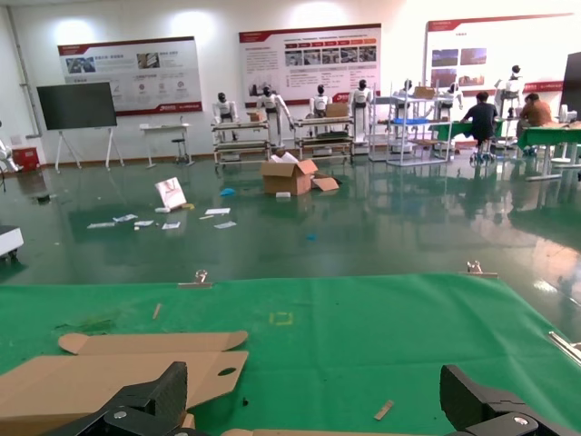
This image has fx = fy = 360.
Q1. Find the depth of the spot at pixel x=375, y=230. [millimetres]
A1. 3432 mm

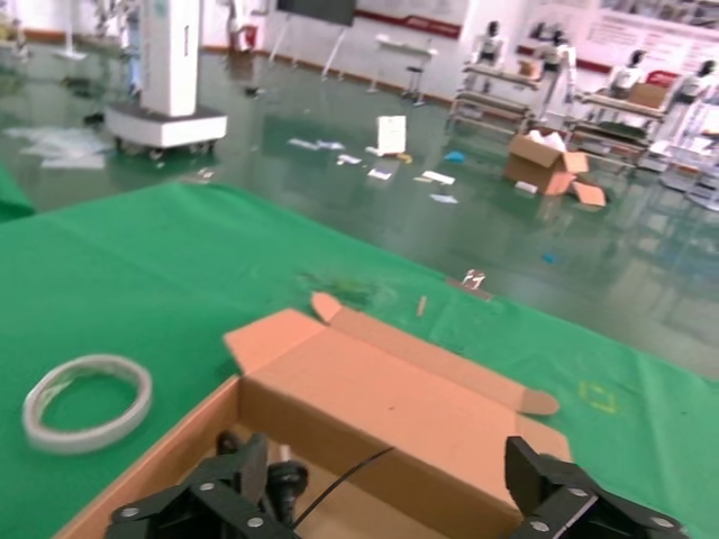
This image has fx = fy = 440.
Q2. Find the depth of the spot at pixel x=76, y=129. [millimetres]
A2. 2995 mm

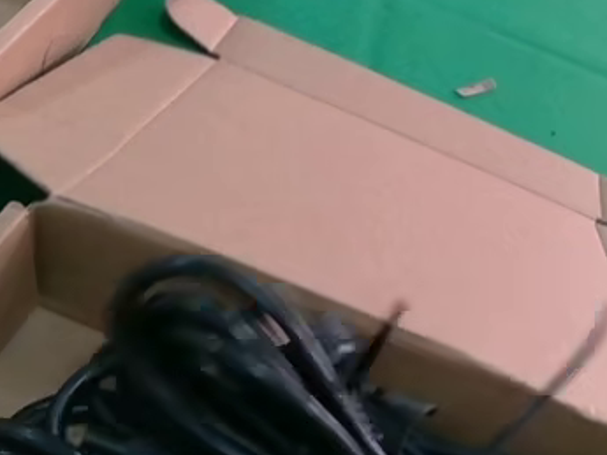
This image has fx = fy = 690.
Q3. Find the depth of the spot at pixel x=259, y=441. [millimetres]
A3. 183 mm

